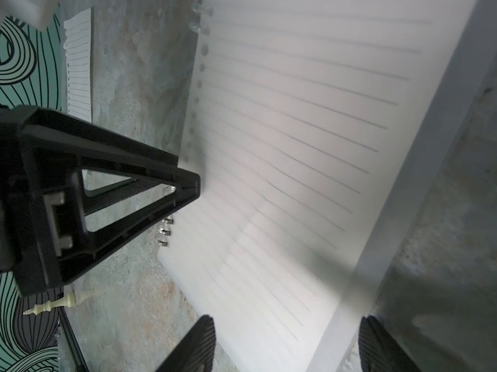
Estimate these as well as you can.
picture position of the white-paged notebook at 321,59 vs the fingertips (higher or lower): Higher
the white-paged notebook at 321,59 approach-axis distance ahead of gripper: 5.9 cm
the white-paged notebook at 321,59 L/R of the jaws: Right
